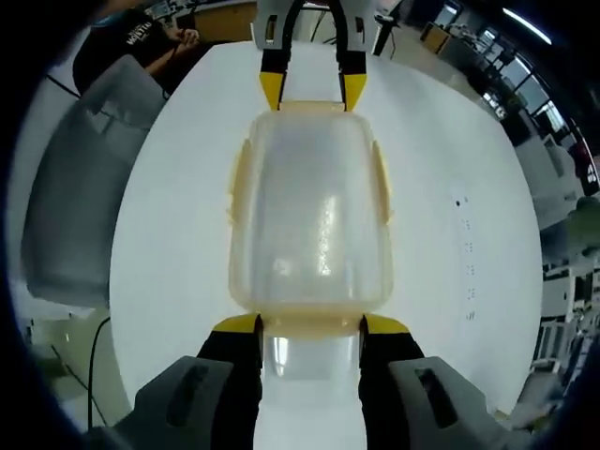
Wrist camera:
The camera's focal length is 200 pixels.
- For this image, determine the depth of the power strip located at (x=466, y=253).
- 262 mm
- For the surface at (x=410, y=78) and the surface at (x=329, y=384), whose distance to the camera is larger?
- the surface at (x=410, y=78)
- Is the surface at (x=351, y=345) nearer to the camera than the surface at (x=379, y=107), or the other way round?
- the surface at (x=351, y=345)
